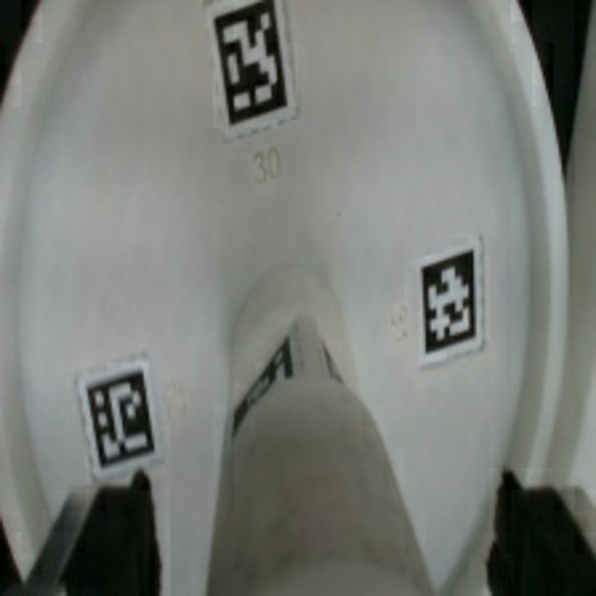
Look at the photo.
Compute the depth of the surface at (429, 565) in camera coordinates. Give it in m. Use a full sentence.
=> From the lens, the surface at (429, 565) is about 0.185 meters away.
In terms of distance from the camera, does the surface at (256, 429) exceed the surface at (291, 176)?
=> no
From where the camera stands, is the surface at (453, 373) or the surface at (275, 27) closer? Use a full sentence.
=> Looking at the surface at (453, 373) and the surface at (275, 27), the camera sits closer to the surface at (275, 27).
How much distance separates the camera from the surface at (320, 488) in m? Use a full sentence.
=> The surface at (320, 488) sits 0.077 meters from the camera.
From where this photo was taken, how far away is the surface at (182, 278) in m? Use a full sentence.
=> From the look of it, the surface at (182, 278) is 0.154 meters from the camera.
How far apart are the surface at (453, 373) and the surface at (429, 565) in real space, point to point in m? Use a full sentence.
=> The real-world distance between the surface at (453, 373) and the surface at (429, 565) is approximately 0.050 meters.
